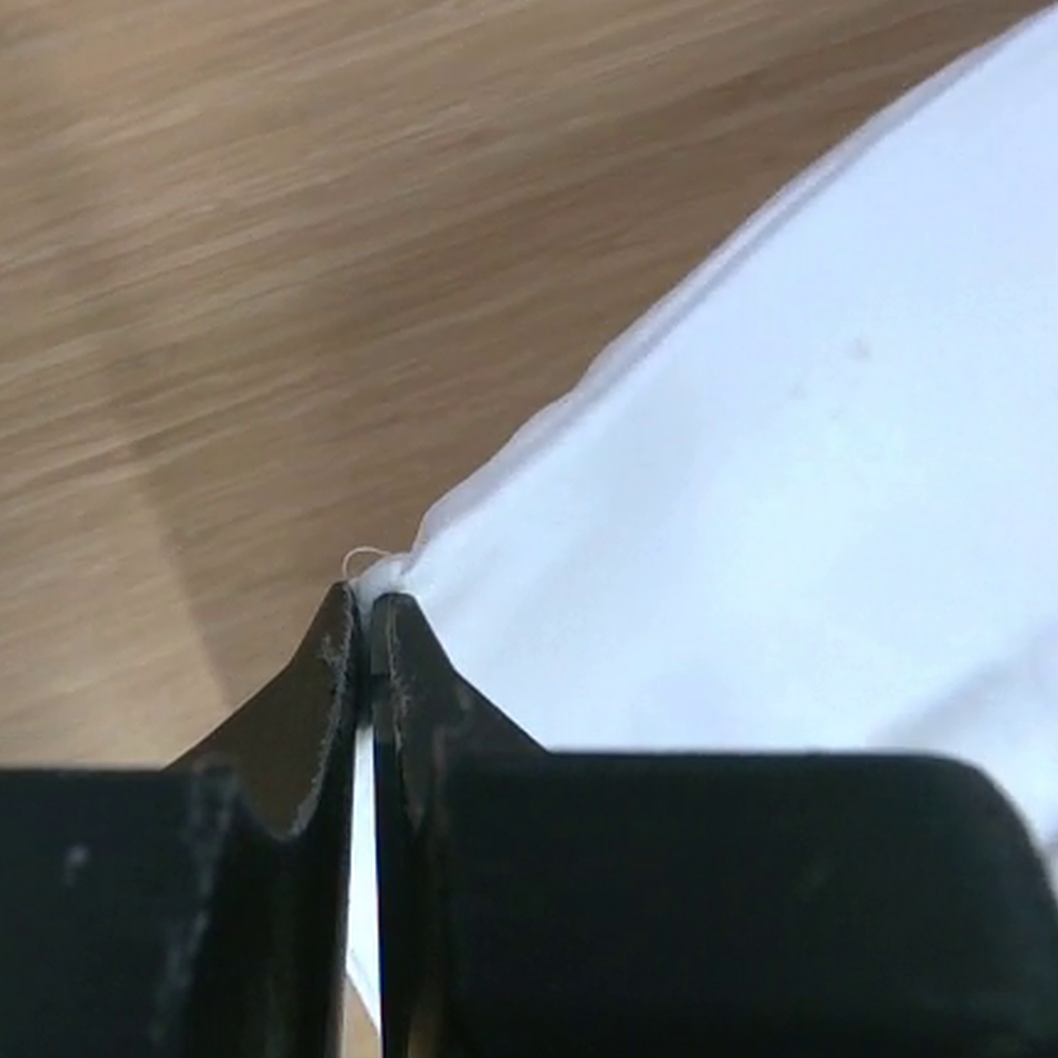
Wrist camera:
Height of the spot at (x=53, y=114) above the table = 0.000 meters
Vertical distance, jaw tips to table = 0.200 meters
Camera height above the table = 0.344 meters
